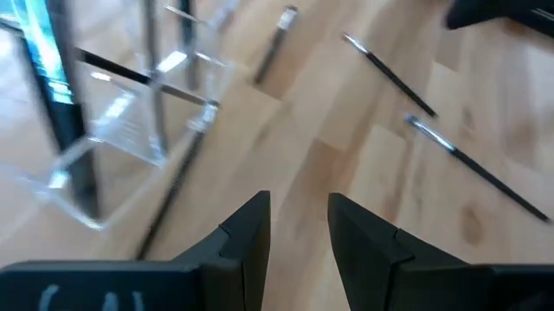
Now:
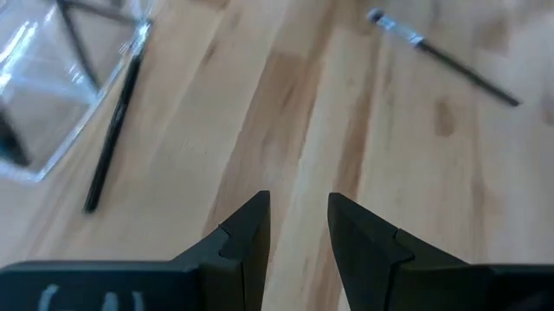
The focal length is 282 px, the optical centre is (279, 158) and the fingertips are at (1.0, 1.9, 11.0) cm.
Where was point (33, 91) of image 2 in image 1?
[118, 149]
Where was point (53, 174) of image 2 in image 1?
[113, 226]
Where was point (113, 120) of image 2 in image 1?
[171, 185]
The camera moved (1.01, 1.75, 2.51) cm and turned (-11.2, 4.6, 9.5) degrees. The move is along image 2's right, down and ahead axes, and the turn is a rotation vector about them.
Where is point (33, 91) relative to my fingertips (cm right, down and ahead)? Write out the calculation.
Same point in image 1: (118, 149)
Lens distortion: small
Without the rotation = (118, 149) rotated by (11.2, -4.6, -9.5) degrees = (79, 122)
Parallax in x = 79 - 33 = 46 px
Pixels from centre = 79 - 279 = -200 px
Depth = (focal length * move right - pixels from centre * move ahead) / parallax = (282 * 1.01 - (-200) * 2.51) / 46 = (284.82 - (-502)) / 46 = 786.82 / 46 = 17.1 cm
Right of the camera ≈ -15.1 cm
Down from the camera ≈ -4.1 cm
From the fingertips = (right, down, depth) - fingertips = (-15.1, -4.1, 17.1) - (1.0, 1.9, 11.0) = (-16.1, -6.0, 6.1) cm
Would the fingertips close on that exact spot? no
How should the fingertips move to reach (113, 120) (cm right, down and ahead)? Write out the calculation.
Same point in image 1: (171, 185)
Lens distortion: small
Without the rotation = (171, 185) rotated by (11.2, -4.6, -9.5) degrees = (147, 150)
Parallax in x = 147 - 113 = 34 px
Pixels from centre = 147 - 279 = -132 px
Depth = (focal length * move right - pixels from centre * move ahead) / parallax = (282 * 1.01 - (-132) * 2.51) / 34 = (284.82 - (-331.32)) / 34 = 616.14 / 34 = 18.1 cm
Right of the camera = (x - centre x) * depth / focal length = (113 - 279) * 18.1 / 282 = -10.7 cm
Down from the camera = (y - centre y) * depth / focal length = (120 - 158) * 18.1 / 282 = -2.4 cm
From the fingertips = (right, down, depth) - fingertips = (-10.7, -2.4, 18.1) - (1.0, 1.9, 11.0) = (-11.7, -4.3, 7.1) cm
Would the fingertips close on that exact spot? no
